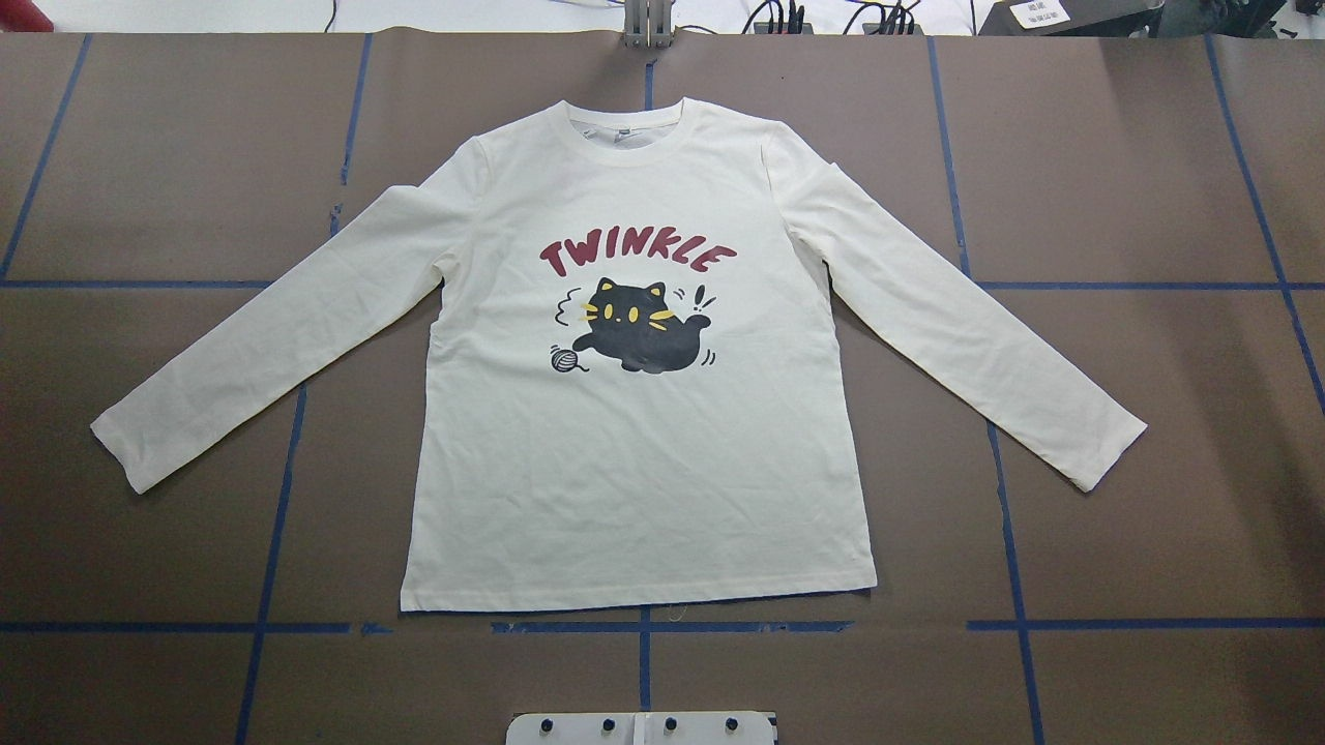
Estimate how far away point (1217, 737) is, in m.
0.732
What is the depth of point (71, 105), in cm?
98.4
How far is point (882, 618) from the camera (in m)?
0.764
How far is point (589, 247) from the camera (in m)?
0.916
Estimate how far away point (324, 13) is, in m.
1.193
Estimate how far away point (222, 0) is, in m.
1.198
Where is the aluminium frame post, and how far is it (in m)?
(648, 24), 0.993 m
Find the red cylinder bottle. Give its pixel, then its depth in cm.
(16, 16), 111.0 cm
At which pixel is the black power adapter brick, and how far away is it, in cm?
(1111, 18), 112.3 cm
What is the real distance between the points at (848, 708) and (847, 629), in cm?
7.5
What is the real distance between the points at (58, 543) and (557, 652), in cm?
55.1
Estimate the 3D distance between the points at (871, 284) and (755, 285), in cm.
14.3
